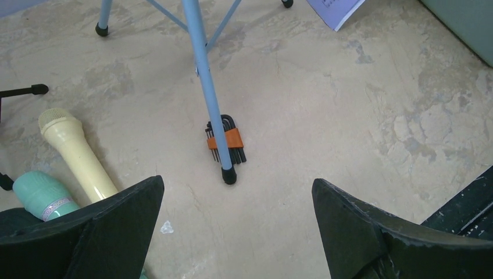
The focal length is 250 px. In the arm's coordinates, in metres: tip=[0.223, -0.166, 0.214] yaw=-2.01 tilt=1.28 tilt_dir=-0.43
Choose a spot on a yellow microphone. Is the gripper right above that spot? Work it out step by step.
Yellow microphone: at (62, 132)
Where the gripper would land: (246, 224)
Offset right in the image: about -0.252 m
Offset up in the image: about 0.113 m
Image right, in the arm's axes = (cos(yaw), sin(yaw)) = (cos(-2.01), sin(-2.01)) = (-0.425, -0.905)
Image up, in the arm's axes = (-sin(yaw), cos(yaw)) = (0.905, -0.425)
Move = offset right * image right + offset up * image up = -0.252 * (-0.425, -0.905) + 0.113 * (0.905, -0.425) = (0.209, 0.180) m
New position = tip + move = (0.223, -0.166) + (0.209, 0.180) = (0.432, 0.014) m
Length of the move = sqrt(0.209^2 + 0.180^2) = 0.276 m
Lined up (within 0.02 m)? 0.276 >= 0.02, so no
